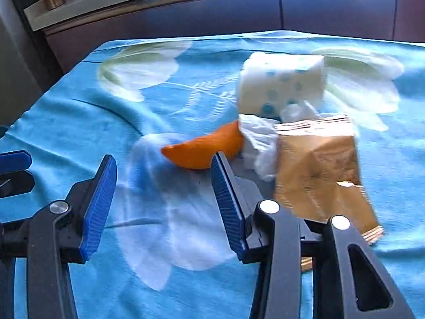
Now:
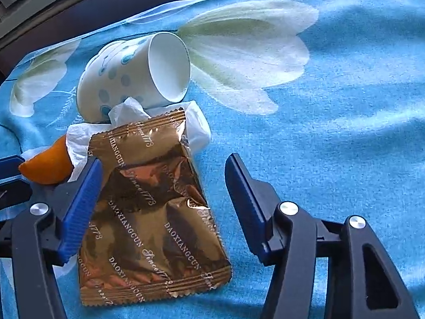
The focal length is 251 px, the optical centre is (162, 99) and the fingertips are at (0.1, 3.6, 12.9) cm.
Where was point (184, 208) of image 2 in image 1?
[348, 187]
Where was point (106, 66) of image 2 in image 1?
[275, 71]
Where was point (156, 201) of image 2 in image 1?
[332, 180]
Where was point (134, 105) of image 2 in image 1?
[309, 106]
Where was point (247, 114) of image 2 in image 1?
[368, 129]
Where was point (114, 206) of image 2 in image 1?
[307, 183]
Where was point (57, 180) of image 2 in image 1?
[211, 165]
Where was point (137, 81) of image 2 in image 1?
[308, 88]
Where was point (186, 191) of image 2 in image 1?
[351, 174]
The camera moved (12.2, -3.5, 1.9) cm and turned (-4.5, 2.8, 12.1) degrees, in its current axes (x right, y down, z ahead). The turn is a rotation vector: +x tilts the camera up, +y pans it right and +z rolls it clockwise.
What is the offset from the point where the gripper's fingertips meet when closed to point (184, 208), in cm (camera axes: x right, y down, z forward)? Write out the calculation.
Same point in image 1: (348, 187)
Lens distortion: too large to triangulate
Depth ≈ 12.2 cm
Right of the camera ≈ 1.1 cm
Down from the camera ≈ 5.7 cm
Offset = (right, down, depth) - fingertips = (1.1, 5.7, 12.2) - (0.1, 3.6, 12.9) = (1.0, 2.1, -0.7) cm
Between the fingers? no
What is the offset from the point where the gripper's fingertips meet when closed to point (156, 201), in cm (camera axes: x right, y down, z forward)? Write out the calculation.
Same point in image 1: (332, 180)
Lens distortion: too large to triangulate
Depth ≈ 12.6 cm
Right of the camera ≈ -0.3 cm
Down from the camera ≈ 5.4 cm
Offset = (right, down, depth) - fingertips = (-0.3, 5.4, 12.6) - (0.1, 3.6, 12.9) = (-0.4, 1.8, -0.3) cm
Between the fingers? maybe
